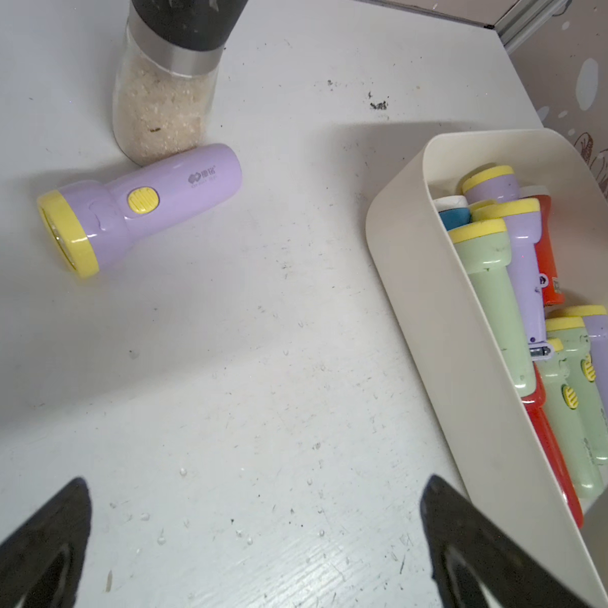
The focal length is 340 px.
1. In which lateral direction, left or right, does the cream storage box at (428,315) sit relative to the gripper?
Right
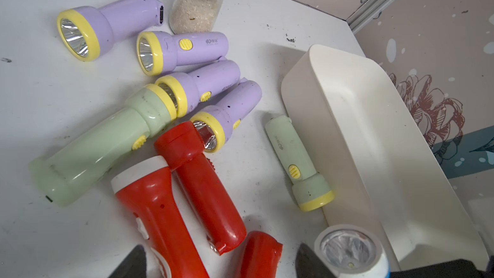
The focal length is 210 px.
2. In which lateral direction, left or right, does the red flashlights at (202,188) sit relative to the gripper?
Left
